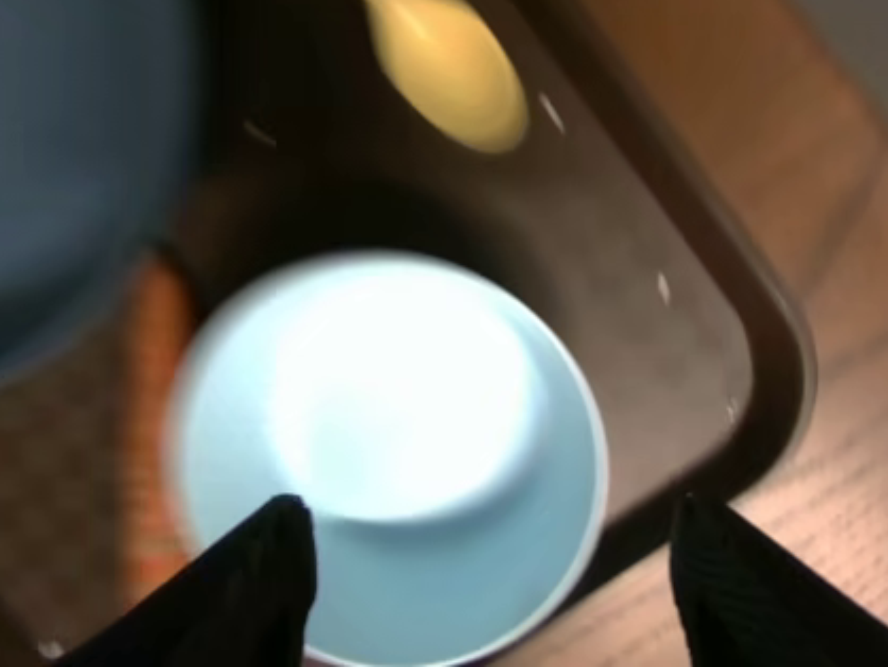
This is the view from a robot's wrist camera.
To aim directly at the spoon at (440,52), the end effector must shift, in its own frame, up.
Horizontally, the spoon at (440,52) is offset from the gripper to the left.
